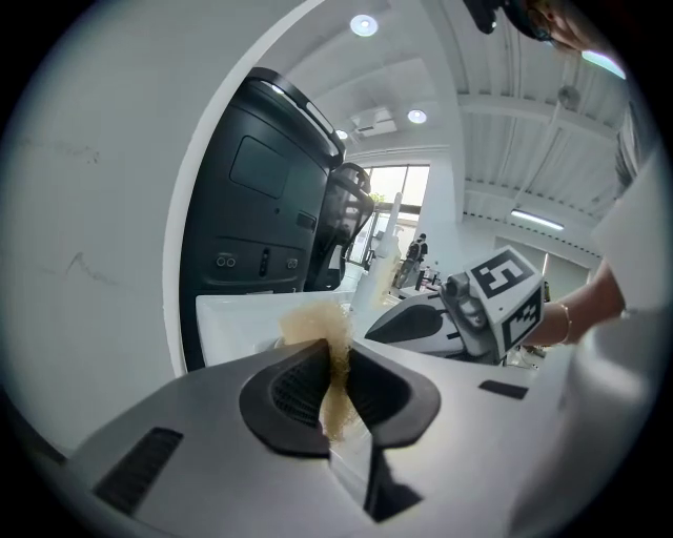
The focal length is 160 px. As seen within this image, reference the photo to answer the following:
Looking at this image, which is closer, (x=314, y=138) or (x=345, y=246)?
(x=314, y=138)

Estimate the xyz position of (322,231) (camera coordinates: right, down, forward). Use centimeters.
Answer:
(-6.8, -17.0, 87.8)

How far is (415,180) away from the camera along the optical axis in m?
4.215

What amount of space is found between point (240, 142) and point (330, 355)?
44.5 centimetres

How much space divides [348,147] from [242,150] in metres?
6.126

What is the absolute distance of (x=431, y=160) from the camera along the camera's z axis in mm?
3670

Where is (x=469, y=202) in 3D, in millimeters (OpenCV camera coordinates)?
(3040, -1343, 2796)

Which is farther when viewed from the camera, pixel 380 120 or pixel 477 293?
pixel 380 120

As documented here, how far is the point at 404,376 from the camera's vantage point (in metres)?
0.057

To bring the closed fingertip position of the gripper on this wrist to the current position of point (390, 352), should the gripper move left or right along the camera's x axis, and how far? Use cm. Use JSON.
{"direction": "right", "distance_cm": 2.4}

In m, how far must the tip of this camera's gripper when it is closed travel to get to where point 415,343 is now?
0.085

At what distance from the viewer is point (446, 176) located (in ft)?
11.345

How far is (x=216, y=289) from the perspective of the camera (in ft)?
1.104

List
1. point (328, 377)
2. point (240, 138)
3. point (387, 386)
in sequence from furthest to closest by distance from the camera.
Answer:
point (240, 138) > point (328, 377) > point (387, 386)

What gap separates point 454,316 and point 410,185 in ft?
17.517

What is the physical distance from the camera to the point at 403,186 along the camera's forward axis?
4491 millimetres

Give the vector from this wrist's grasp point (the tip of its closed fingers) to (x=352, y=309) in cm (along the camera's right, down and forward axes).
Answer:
(4.8, 9.3, 36.1)

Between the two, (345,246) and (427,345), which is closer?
(427,345)

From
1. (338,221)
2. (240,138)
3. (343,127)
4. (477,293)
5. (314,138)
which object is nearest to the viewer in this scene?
(477,293)

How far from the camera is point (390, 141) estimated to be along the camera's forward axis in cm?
397.7

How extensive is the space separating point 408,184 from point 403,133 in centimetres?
155.6

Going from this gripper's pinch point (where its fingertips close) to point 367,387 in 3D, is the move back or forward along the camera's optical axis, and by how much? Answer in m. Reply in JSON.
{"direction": "back", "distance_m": 0.036}

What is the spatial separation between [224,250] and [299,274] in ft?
0.988

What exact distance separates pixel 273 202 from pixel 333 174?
1.548 ft

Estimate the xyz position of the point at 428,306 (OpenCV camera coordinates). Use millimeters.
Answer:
(114, 54, 172)

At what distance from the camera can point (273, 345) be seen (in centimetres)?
22.8

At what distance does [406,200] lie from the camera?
4.470 metres
